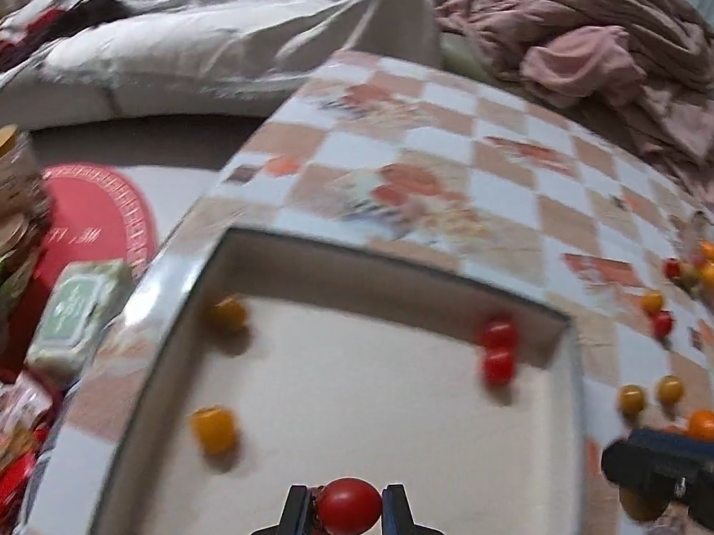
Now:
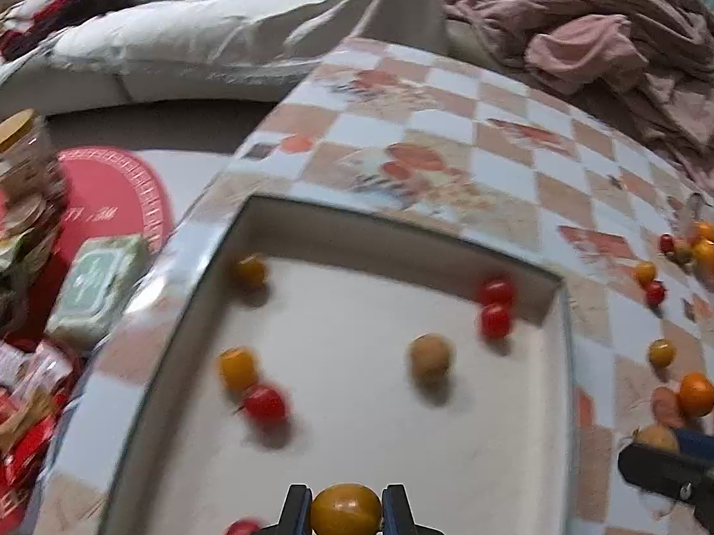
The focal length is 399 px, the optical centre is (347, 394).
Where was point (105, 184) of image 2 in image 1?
[90, 204]
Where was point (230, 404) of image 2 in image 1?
[208, 464]
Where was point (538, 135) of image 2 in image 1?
[537, 154]
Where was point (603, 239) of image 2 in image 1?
[609, 266]
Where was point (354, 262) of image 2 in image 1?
[344, 301]
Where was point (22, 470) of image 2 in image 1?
[4, 508]
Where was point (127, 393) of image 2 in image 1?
[98, 450]
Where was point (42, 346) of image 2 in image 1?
[21, 377]
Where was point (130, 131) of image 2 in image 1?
[117, 148]
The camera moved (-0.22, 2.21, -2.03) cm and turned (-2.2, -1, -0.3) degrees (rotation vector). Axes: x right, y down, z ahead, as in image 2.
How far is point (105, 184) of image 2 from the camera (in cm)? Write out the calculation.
In image 1: (90, 204)
Lens distortion: too large to triangulate
Depth ≈ 52.1 cm
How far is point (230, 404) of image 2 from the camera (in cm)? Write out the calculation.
In image 1: (208, 464)
Lens distortion: too large to triangulate
Depth ≈ 20.3 cm
